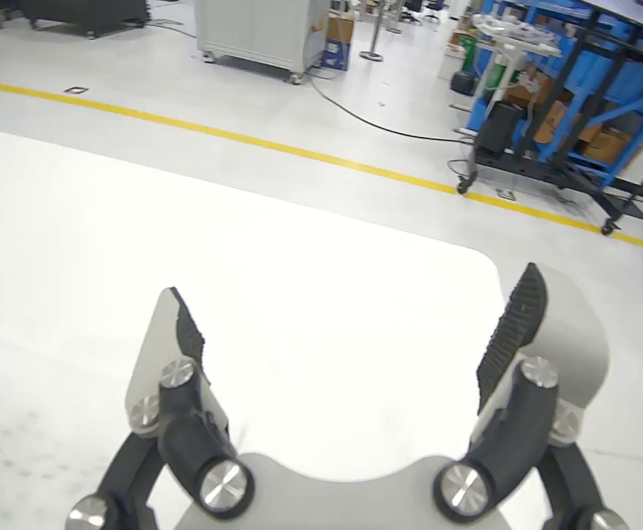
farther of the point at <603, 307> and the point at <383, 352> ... The point at <603, 307>.
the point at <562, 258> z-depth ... 1.62 metres.
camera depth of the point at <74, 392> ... 0.25 metres.
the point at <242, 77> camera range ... 2.92 metres.
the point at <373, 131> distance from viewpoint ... 2.43 metres.
